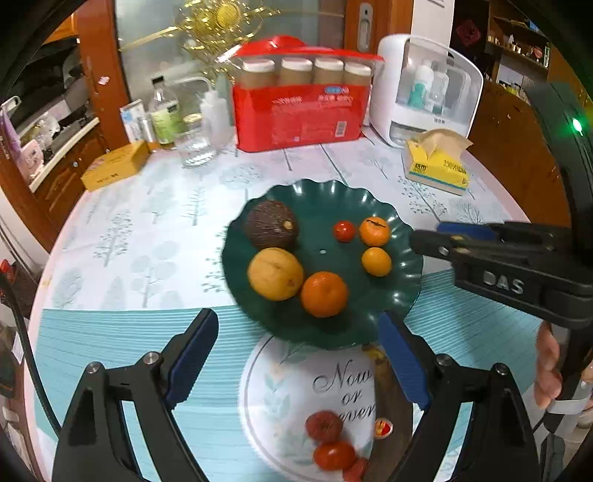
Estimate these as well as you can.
Work out how far the dark avocado at pixel (270, 225) is from the orange at pixel (324, 293). Answer in a sentence. distance from the dark avocado at pixel (270, 225) to the orange at pixel (324, 293) is roughly 0.086 m
Farther one, the orange at pixel (324, 293) or the green plate at pixel (318, 204)? Answer in a sentence. From the camera's viewpoint, the farther of the orange at pixel (324, 293) and the green plate at pixel (318, 204) is the green plate.
Which one's further back, the dark avocado at pixel (270, 225) or the wrinkled red fruit at pixel (324, 425)? Answer in a sentence. In terms of distance to the camera, between the dark avocado at pixel (270, 225) and the wrinkled red fruit at pixel (324, 425) the larger belongs to the dark avocado.
How far would I have to move to get from the wrinkled red fruit at pixel (324, 425) to the green plate at pixel (318, 204) in a straight line? Answer in a sentence. The distance of the wrinkled red fruit at pixel (324, 425) from the green plate at pixel (318, 204) is about 0.276 m.
Measured side to side, is the orange at pixel (324, 293) larger than 0.09 m? Write 1 for yes and 0 for no. 0
